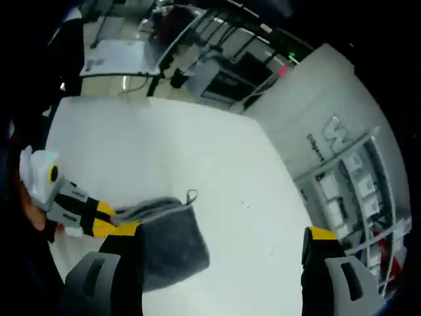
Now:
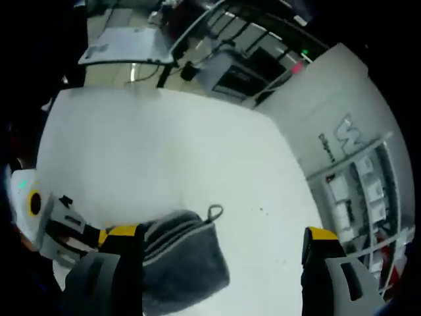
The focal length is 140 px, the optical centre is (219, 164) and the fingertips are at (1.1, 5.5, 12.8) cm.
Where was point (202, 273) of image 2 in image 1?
[182, 249]
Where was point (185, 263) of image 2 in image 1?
[167, 236]
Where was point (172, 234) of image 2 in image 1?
[154, 211]
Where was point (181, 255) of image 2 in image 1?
[163, 228]
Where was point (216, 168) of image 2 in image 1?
[202, 166]
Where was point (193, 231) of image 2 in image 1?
[173, 209]
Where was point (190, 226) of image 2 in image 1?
[171, 207]
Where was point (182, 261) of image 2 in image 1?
[164, 235]
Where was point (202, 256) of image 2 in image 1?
[183, 233]
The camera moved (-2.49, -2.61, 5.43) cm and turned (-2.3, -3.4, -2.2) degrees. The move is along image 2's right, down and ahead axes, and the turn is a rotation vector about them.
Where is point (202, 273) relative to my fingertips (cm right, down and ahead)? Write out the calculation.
Same point in image 1: (182, 249)
Lens distortion: too large to triangulate
Depth ≈ 19.0 cm
Right of the camera ≈ -3.1 cm
Down from the camera ≈ 19.4 cm
Offset = (right, down, depth) - fingertips = (-3.1, 19.4, 19.0) - (1.1, 5.5, 12.8) = (-4.2, 13.9, 6.2) cm
Would the fingertips close on that exact spot? no
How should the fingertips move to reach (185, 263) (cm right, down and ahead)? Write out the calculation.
Same point in image 1: (167, 236)
Lens distortion: too large to triangulate
Depth ≈ 18.5 cm
Right of the camera ≈ -5.8 cm
Down from the camera ≈ 16.5 cm
Offset = (right, down, depth) - fingertips = (-5.8, 16.5, 18.5) - (1.1, 5.5, 12.8) = (-6.9, 11.0, 5.7) cm
Would the fingertips close on that exact spot? no
